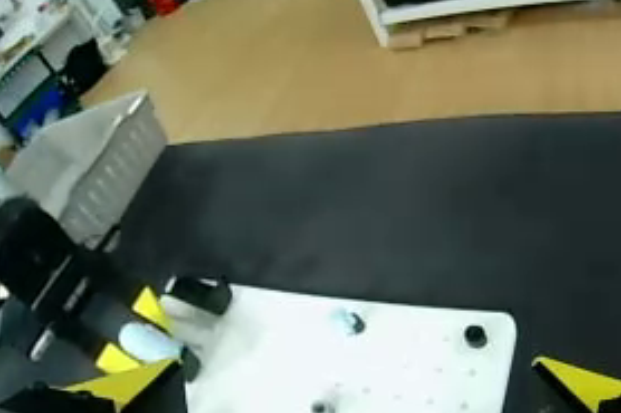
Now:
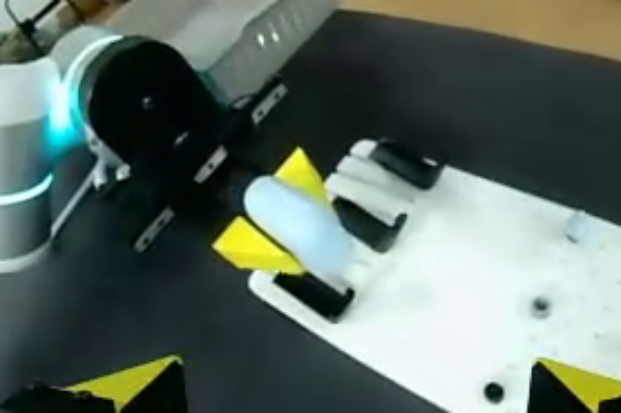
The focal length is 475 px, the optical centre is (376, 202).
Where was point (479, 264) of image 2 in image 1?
[269, 377]
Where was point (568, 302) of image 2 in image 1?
[354, 398]
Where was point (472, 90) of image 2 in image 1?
[267, 199]
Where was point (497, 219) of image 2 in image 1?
[283, 328]
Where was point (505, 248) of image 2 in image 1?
[292, 356]
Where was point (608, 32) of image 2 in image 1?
[486, 73]
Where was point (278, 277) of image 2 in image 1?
out of view
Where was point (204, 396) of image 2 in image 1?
out of view
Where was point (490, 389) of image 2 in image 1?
out of view
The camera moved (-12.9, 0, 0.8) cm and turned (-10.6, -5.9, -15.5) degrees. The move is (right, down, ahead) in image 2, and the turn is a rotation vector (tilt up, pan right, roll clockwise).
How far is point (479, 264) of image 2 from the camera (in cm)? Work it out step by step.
In image 1: (269, 377)
Lens distortion: too large to triangulate
Estimated depth ≈ 31.0 cm
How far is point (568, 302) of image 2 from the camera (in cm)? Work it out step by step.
In image 1: (354, 398)
Lens distortion: too large to triangulate
Estimated depth ≈ 27.6 cm
